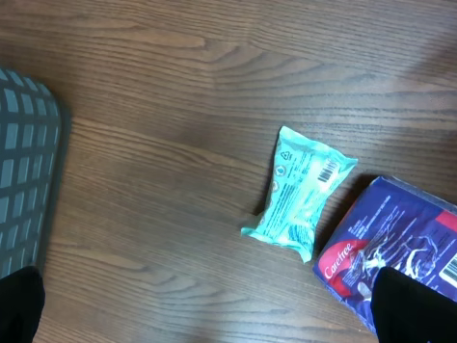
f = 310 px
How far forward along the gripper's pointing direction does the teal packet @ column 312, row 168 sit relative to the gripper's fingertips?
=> 22.6 centimeters
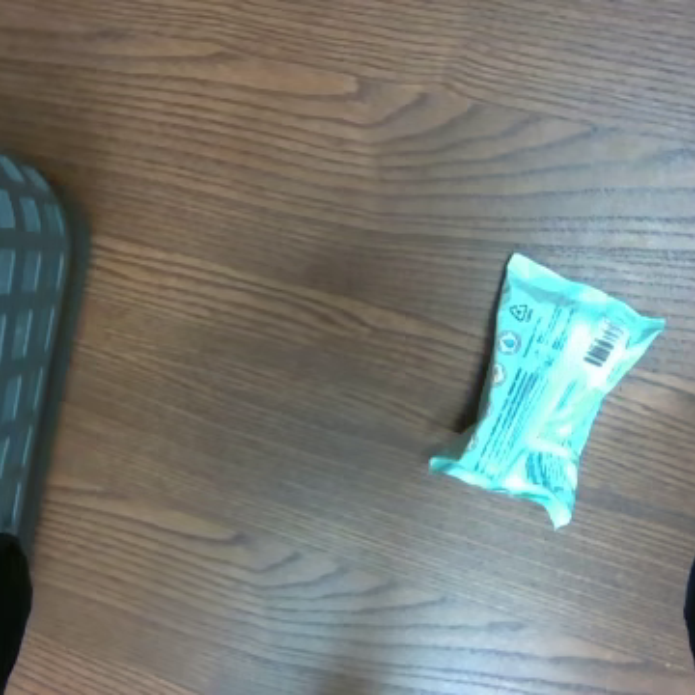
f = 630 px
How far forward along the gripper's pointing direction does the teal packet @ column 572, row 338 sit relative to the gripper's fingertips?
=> 22.5 centimeters
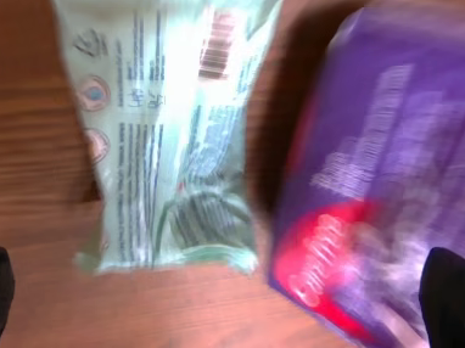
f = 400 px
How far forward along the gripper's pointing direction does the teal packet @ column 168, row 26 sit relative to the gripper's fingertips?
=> 7.0 centimeters
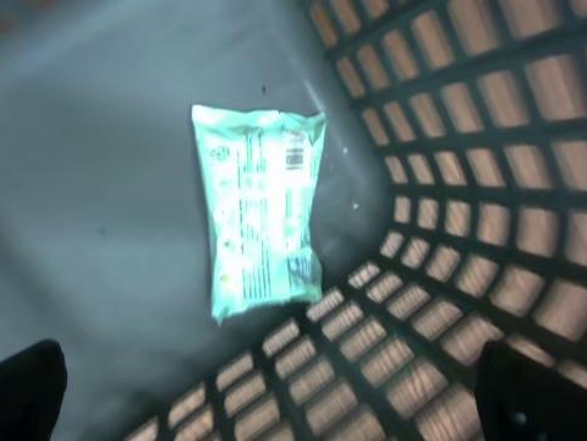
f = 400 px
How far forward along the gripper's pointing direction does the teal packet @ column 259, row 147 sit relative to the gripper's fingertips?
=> 16.8 centimeters
